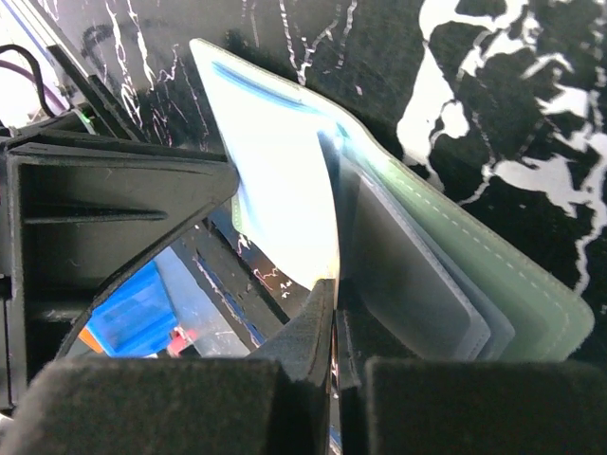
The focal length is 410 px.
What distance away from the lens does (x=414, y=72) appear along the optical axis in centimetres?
9.5

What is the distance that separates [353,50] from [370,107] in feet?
0.050

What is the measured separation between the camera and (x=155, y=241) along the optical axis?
180 millimetres

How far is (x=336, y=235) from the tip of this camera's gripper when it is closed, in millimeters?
18

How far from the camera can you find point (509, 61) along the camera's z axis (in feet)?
0.251

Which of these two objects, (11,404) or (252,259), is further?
(252,259)

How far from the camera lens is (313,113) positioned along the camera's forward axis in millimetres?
132

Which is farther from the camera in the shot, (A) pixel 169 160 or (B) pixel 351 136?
(A) pixel 169 160

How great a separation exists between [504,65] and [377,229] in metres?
0.066

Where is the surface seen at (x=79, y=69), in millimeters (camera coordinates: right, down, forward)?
(-196, -139, 379)

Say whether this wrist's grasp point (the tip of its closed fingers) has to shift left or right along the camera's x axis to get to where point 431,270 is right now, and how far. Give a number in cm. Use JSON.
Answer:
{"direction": "right", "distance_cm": 2.6}

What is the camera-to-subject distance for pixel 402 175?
4.41 inches

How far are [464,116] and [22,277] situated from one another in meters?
0.156

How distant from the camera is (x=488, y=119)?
8.6cm

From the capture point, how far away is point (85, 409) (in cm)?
3.3

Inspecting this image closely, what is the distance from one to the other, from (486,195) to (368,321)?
0.042 meters

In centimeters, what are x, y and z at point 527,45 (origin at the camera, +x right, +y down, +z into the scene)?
(4.1, -3.4, 7.2)

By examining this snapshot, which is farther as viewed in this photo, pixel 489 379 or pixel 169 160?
pixel 169 160

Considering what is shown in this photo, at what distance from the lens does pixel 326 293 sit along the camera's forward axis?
122mm

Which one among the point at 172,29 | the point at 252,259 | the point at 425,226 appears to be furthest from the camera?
the point at 252,259

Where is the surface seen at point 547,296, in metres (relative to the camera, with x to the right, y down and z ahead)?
(0.058, 0.016, 0.093)

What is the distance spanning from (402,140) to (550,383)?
86 millimetres

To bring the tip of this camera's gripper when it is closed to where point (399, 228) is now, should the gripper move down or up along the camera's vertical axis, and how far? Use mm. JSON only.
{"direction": "up", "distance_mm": 20}

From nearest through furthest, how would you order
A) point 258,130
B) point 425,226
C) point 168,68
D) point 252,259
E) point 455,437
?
point 455,437 → point 425,226 → point 258,130 → point 168,68 → point 252,259

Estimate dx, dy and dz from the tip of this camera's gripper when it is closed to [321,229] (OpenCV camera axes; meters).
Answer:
(-0.005, -0.020, 0.013)

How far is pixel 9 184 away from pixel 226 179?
0.074m

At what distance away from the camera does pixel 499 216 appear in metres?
0.095
